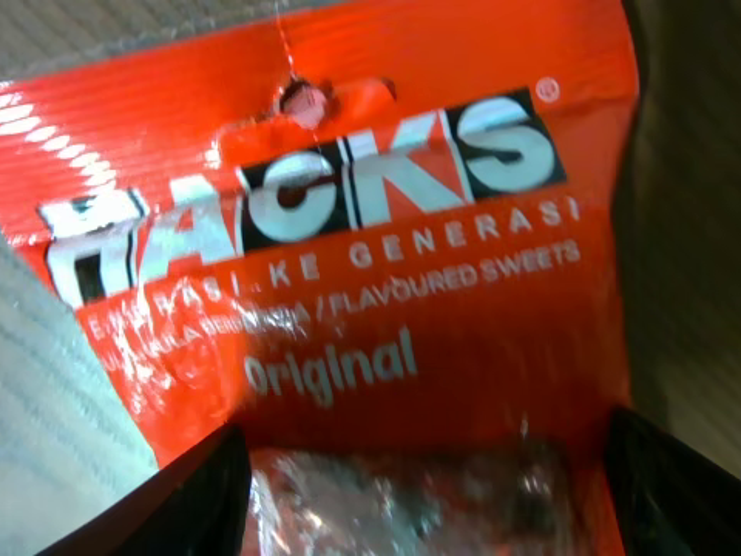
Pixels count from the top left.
Q: The red snack packet at pixel x=331, y=269: does the gripper go up or down in its camera picture to point straight at it? Answer in JSON.
A: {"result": "up"}
Q: Relative to my fingertips, how far to the side is the red snack packet at pixel x=331, y=269, in mm? Answer in JSON. Count right as positive.
A: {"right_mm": -13}
Q: Compute the depth of the red snack packet at pixel x=331, y=269 in camera coordinates. Report lengths in mm. Answer in JSON.
A: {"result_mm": 82}
